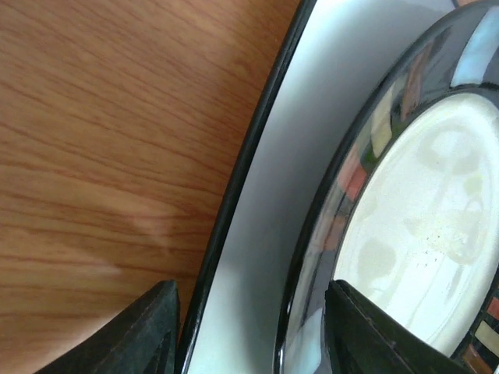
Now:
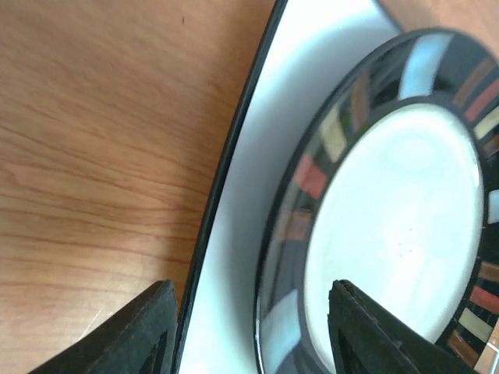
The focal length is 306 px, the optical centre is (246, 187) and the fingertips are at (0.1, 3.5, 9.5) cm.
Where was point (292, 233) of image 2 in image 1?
[330, 243]
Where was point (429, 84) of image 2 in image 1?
[482, 71]
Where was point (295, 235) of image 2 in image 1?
[331, 246]
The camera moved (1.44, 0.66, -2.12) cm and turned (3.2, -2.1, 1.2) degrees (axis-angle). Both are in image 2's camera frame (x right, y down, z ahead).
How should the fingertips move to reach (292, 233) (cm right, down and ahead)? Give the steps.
Same point in image 1: (330, 243)
Lens distortion: small
With the camera's turn undone = (330, 243) rotated by (-3.2, 2.1, -1.2) degrees = (345, 260)
Disparity in x = 345 − 292 = 53 px
Pixels from centre = 345 − 246 = 99 px
Depth = (focal length × move right − pixels from centre × move ahead) ÷ disparity = (306 × 1.44 − 99 × (-2.12)) ÷ 53 = (440.64 − (-209.88)) ÷ 53 = 650.52 ÷ 53 = 12.3 cm
Right of the camera = (x − centre x) × depth ÷ focal length = (292 − 246) × 12.3 ÷ 306 = 1.8 cm
Down from the camera = (y − centre y) × depth ÷ focal length = (233 − 187) × 12.3 ÷ 306 = 1.8 cm
Offset = (right, down, depth) − fingertips = (1.8, 1.8, 12.3) − (0.1, 3.5, 9.5) = (1.7, -1.7, 2.8) cm
Would closing now pinch that exact spot? no
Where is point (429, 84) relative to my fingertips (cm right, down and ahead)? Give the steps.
Same point in image 1: (482, 71)
Lens distortion: small
With the camera's turn undone = (482, 71) rotated by (-3.2, 2.1, -1.2) degrees = (493, 82)
Disparity in x = 493 − 429 = 64 px
Pixels from centre = 493 − 246 = 247 px
Depth = (focal length × move right − pixels from centre × move ahead) ÷ disparity = (306 × 1.44 − 247 × (-2.12)) ÷ 64 = (440.64 − (-523.64)) ÷ 64 = 964.28 ÷ 64 = 15.1 cm
Right of the camera ≈ 9.2 cm
Down from the camera ≈ -5.2 cm
Offset = (right, down, depth) − fingertips = (9.2, -5.2, 15.1) − (0.1, 3.5, 9.5) = (9.1, -8.7, 5.6) cm
Would closing now pinch that exact spot? no
